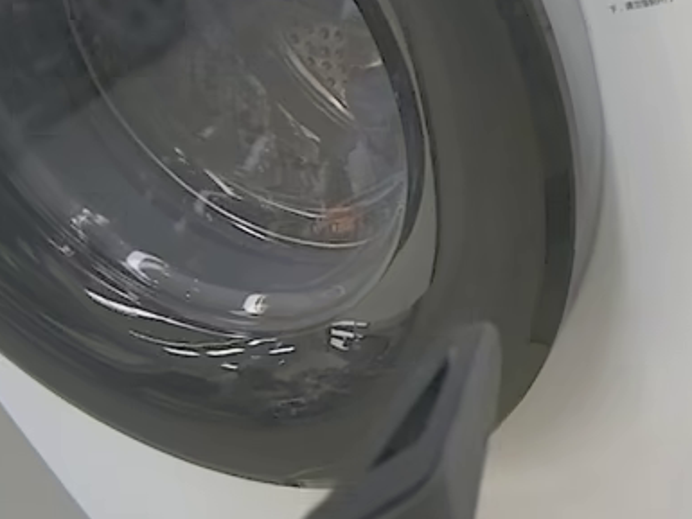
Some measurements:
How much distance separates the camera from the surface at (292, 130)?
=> about 0.509 m
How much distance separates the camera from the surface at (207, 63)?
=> about 0.516 m
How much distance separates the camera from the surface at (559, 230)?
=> about 0.367 m
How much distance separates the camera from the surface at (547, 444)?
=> about 0.500 m
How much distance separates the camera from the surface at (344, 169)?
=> about 0.502 m
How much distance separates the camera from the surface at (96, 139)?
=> about 0.599 m
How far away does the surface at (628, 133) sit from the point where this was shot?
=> about 0.369 m
